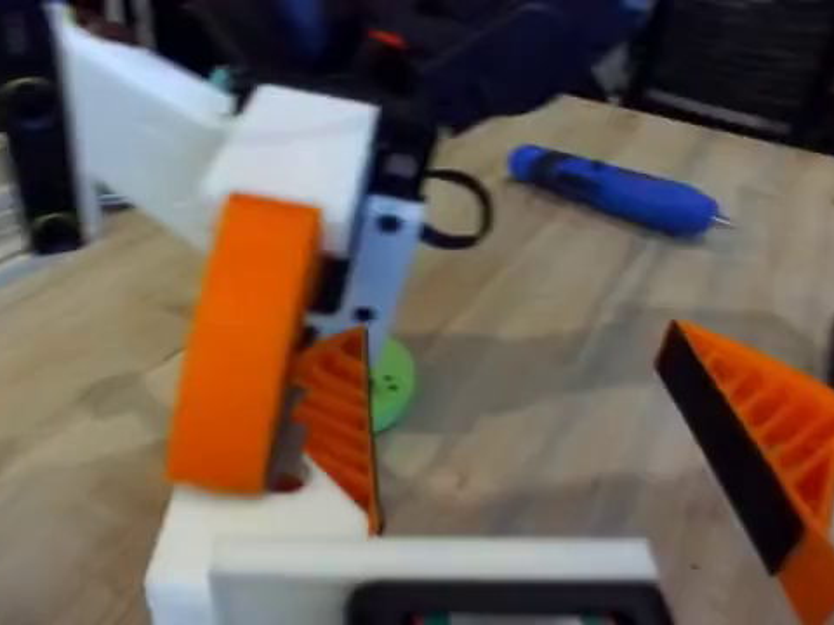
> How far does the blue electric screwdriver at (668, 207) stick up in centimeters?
4.1 cm
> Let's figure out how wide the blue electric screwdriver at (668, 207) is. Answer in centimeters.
4.1 cm
